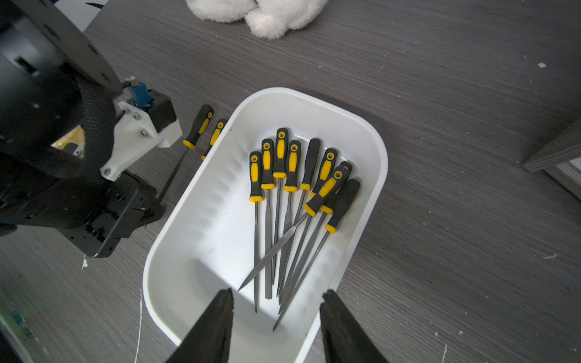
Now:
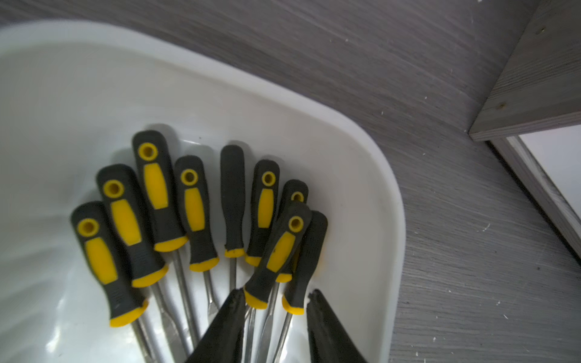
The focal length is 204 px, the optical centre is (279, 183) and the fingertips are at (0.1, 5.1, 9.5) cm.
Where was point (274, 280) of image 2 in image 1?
[321, 205]
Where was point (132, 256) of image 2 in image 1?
[264, 174]
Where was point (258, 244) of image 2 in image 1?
[318, 187]
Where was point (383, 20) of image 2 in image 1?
[430, 84]
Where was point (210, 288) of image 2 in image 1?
[290, 203]
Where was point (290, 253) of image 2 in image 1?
[332, 189]
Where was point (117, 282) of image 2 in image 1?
[256, 183]
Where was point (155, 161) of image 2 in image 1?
[283, 139]
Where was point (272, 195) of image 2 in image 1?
[330, 164]
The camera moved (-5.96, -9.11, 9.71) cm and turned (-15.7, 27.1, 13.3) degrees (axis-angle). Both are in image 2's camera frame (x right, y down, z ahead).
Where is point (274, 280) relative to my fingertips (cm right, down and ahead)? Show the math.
Match in image 1: (321, 205)
Lens distortion: small
Without the rotation = (321, 205) rotated by (15.7, -27.1, -13.3) degrees = (220, 149)
Disparity in y = 149 - 280 = -131 px
Pixels from centre = 149 - 183 = -34 px
Depth = (focal length * move down - pixels from centre * move ahead) / disparity = (204 * (-9.11) - (-34) * 9.71) / (-131) = (-1858.44 - (-330.14)) / (-131) = -1528.3 / (-131) = 11.7 cm
Right of the camera: about -0.3 cm
Down from the camera: about 5.2 cm
From the fingertips = (right, down, depth) - fingertips = (-0.3, 5.2, 11.7) - (0.1, 5.1, 9.5) = (-0.4, 0.1, 2.2) cm
Would closing now pinch that exact spot? no
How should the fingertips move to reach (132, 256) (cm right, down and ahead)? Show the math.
Match in image 1: (264, 174)
Lens distortion: small
Without the rotation = (264, 174) rotated by (15.7, -27.1, -13.3) degrees = (141, 126)
Disparity in y = 126 - 256 = -130 px
Pixels from centre = 126 - 183 = -57 px
Depth = (focal length * move down - pixels from centre * move ahead) / disparity = (204 * (-9.11) - (-57) * 9.71) / (-130) = (-1858.44 - (-553.47)) / (-130) = -1304.97 / (-130) = 10.0 cm
Right of the camera: about -7.2 cm
Down from the camera: about 3.4 cm
From the fingertips = (right, down, depth) - fingertips = (-7.2, 3.4, 10.0) - (0.1, 5.1, 9.5) = (-7.3, -1.7, 0.5) cm
Would closing now pinch that exact spot? no
